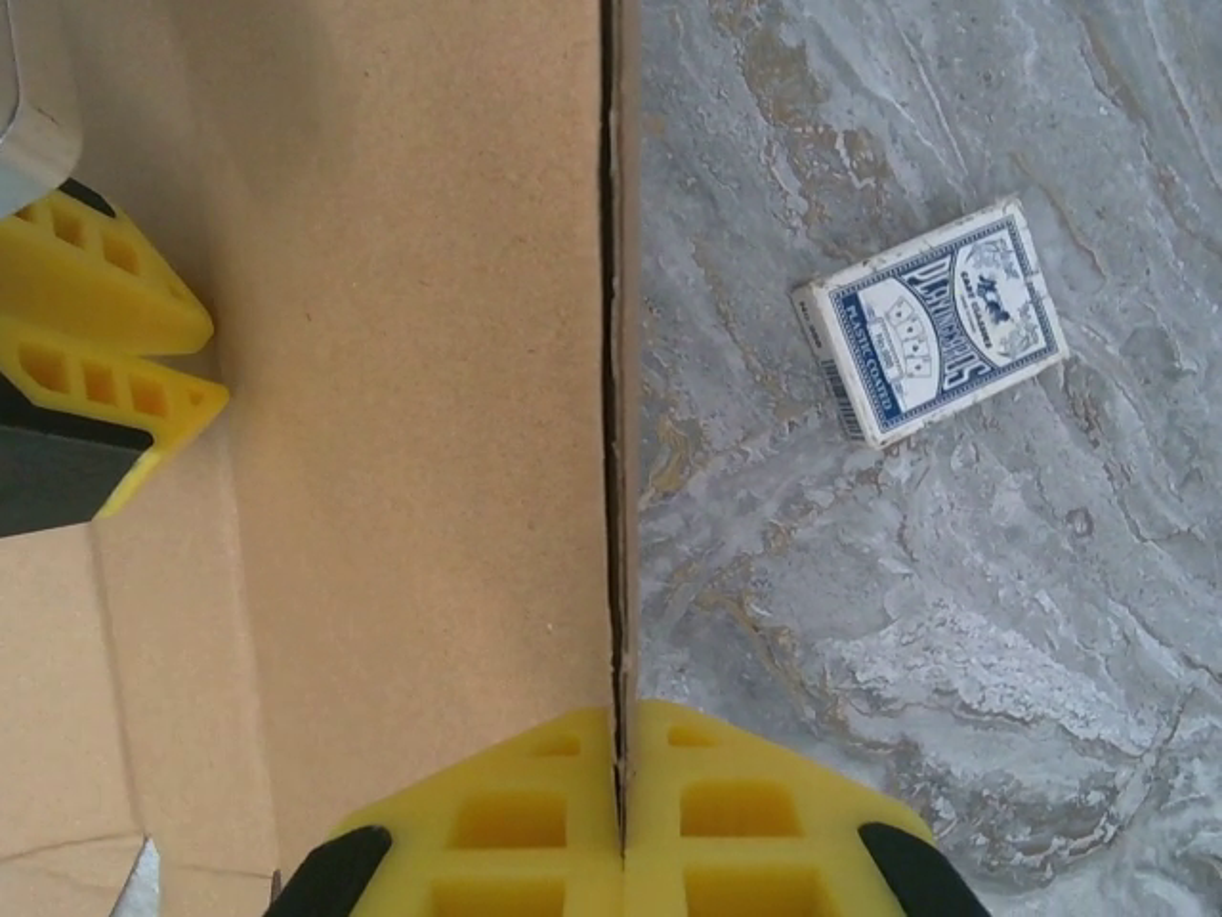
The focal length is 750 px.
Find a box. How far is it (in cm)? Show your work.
Pixel: (940, 323)
Edges: (823, 375), (1044, 280)
Apparent span = √((1044 - 823)² + (375 - 280)²) = 241 px
Real span ≈ 9.3 cm
Distance from the camera = focal length × real span / apparent span = 750 × 9.3 / 241 = 28.9 cm
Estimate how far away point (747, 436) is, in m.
0.284
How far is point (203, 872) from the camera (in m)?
0.242
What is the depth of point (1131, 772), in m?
0.322
